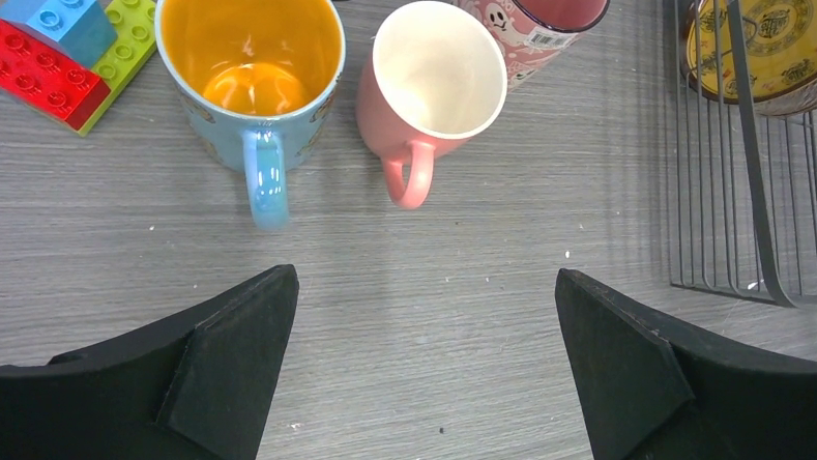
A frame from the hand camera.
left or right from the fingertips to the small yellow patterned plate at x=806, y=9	Right
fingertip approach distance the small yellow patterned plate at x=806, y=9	289 mm
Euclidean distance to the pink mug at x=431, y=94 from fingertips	216 mm
